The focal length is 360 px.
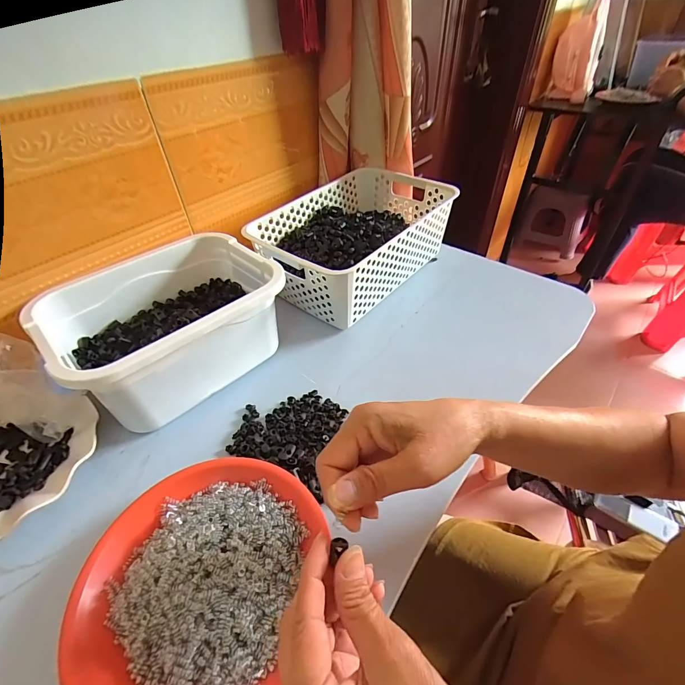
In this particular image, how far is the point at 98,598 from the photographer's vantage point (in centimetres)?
27.6

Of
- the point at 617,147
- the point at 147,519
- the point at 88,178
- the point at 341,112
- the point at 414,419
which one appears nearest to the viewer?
the point at 414,419

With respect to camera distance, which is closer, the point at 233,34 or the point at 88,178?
the point at 88,178

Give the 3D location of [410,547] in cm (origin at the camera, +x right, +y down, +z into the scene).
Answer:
(6.0, 18.0, 31.3)

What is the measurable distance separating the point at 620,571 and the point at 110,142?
69.3cm

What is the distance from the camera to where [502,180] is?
1.406 m

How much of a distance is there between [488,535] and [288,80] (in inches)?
26.56

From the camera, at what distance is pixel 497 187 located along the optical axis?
1.424 metres

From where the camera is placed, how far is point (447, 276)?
61.6 centimetres

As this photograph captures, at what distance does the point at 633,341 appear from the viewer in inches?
51.21

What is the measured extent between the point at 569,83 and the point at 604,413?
1.468 metres

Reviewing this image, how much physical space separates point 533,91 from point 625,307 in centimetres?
92.0

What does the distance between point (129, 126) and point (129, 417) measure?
326 mm

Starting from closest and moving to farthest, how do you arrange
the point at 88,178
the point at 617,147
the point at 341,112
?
the point at 88,178 → the point at 341,112 → the point at 617,147

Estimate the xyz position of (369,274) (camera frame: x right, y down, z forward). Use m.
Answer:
(0.035, -0.091, 0.475)

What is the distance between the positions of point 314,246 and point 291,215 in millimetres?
83

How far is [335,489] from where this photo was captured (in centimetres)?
21.9

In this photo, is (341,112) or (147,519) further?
(341,112)

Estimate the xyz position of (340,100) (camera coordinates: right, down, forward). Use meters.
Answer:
(-0.003, -0.361, 0.532)

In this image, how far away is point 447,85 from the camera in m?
1.047

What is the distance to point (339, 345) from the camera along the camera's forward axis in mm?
497

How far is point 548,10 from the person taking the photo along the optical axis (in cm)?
95.7

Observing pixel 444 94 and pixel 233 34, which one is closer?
pixel 233 34
